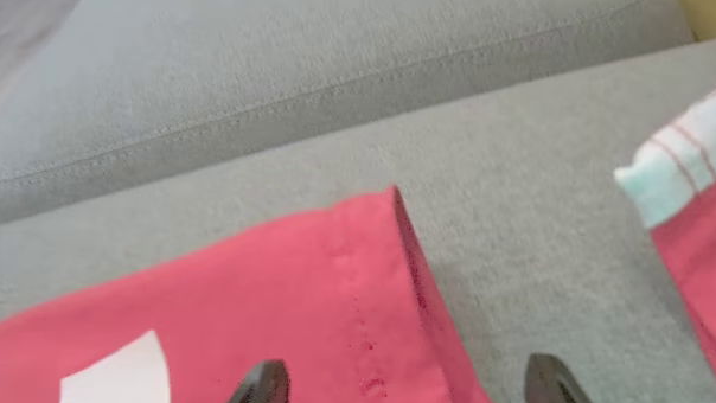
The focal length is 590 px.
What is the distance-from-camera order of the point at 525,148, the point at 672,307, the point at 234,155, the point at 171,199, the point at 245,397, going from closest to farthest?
the point at 245,397, the point at 672,307, the point at 525,148, the point at 171,199, the point at 234,155

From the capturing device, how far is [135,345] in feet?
0.424

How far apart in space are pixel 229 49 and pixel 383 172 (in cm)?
26.6

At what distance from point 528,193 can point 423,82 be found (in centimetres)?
23.7

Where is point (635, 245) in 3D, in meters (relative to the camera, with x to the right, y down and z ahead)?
(0.071, 0.011, 0.147)

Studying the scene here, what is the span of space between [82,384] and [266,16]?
1.261ft

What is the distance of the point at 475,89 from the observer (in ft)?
1.326

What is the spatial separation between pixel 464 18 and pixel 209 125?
18.3 centimetres

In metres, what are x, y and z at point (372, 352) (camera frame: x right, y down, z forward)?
(0.003, 0.029, 0.112)

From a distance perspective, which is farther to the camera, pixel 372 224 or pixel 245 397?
pixel 372 224

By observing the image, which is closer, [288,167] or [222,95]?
[288,167]

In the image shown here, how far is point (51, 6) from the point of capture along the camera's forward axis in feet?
8.516

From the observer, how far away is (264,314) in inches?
4.96

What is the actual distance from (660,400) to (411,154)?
0.445 ft

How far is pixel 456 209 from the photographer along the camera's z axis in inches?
7.11

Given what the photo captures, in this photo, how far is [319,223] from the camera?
5.53 inches

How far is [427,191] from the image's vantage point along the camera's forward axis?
7.67 inches

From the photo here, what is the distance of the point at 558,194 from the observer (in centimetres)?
17.4

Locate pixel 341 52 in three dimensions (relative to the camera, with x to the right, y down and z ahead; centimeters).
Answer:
(-1.0, -9.6, 41.9)

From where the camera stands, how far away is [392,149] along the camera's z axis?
9.19 inches

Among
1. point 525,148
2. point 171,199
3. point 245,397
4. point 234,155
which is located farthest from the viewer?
point 234,155

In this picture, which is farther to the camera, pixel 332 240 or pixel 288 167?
pixel 288 167
